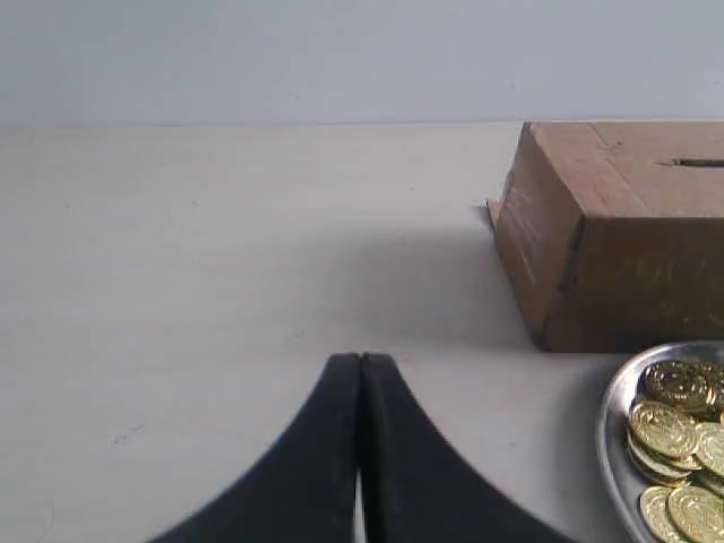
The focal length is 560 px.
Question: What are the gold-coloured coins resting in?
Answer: They are in a round metal dish.

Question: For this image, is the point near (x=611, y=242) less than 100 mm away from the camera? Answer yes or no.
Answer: no

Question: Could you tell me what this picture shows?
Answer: A pale tabletop with a brown cardboard box that has a slot in its top, a round metal dish of gold-coloured coins, and dark gripper fingers at the bottom edge.

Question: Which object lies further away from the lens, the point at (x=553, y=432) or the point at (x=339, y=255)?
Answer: the point at (x=339, y=255)

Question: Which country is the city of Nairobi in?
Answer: Nairobi is in Kenya.

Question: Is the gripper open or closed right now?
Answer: The gripper looks closed, with its two fingers nearly touching.

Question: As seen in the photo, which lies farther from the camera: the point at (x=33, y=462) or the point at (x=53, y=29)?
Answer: the point at (x=53, y=29)

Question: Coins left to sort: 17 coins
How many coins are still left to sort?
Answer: 17 coins

